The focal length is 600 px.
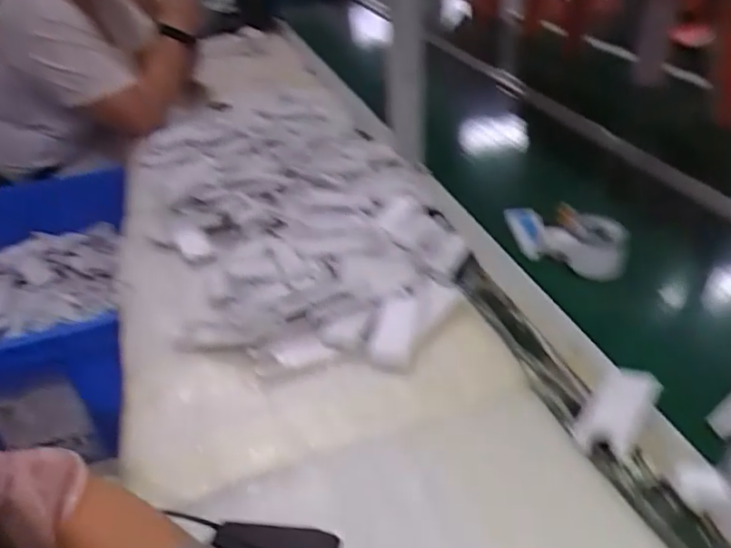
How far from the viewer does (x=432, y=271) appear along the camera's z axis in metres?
0.665

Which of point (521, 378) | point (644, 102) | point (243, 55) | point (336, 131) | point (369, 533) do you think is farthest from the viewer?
point (243, 55)

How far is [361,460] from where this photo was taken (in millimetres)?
481

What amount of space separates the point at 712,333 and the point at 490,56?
3.128 ft

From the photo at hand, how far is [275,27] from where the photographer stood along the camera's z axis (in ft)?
5.421

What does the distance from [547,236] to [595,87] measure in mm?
869

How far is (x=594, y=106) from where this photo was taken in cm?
145.1

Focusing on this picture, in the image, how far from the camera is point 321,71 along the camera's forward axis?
4.595ft

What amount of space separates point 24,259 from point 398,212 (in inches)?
28.12

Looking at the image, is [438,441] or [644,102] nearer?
[438,441]

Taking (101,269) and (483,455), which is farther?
(101,269)

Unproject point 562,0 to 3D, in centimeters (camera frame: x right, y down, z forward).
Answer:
(61.9, -86.0, 187.4)

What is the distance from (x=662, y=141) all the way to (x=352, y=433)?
1.218 metres

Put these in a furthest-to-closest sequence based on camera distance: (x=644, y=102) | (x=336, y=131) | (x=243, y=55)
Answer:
1. (x=243, y=55)
2. (x=644, y=102)
3. (x=336, y=131)

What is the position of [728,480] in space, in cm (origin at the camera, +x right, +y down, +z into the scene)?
(24.8, 14.1, 40.8)

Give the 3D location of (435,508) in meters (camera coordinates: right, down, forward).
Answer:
(0.053, 0.177, 0.450)

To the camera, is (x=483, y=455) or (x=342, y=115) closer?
(x=483, y=455)

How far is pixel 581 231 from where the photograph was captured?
2.266 feet

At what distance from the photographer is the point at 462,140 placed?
1800 millimetres

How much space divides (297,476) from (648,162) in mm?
749

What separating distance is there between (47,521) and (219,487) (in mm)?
135

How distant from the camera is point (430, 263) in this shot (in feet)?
2.222

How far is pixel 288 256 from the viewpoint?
0.653 m
